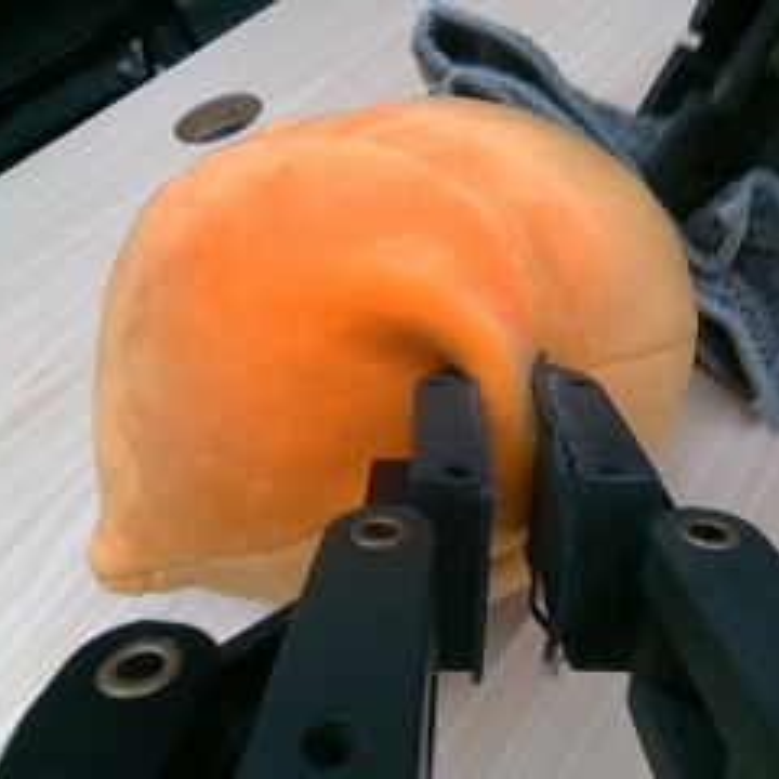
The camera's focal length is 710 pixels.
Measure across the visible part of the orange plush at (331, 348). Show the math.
True span ≈ 11.1 cm
Opposite edges: (98, 348), (692, 348)
Span in the image = 692 − 98 = 594 px
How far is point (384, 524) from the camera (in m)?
0.073
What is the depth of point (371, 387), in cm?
10.6
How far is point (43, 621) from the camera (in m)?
0.204
